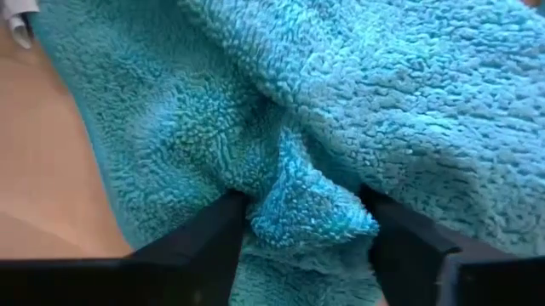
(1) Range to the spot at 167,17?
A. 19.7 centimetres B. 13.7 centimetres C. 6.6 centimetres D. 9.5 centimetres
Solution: D. 9.5 centimetres
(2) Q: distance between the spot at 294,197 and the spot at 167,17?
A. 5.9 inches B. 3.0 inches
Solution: B. 3.0 inches
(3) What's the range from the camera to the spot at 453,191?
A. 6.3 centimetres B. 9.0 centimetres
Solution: B. 9.0 centimetres
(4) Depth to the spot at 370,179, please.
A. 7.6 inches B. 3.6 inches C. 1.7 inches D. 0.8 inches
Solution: B. 3.6 inches
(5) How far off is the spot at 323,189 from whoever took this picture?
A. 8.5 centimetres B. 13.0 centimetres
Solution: A. 8.5 centimetres
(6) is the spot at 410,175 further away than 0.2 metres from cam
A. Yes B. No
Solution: B. No
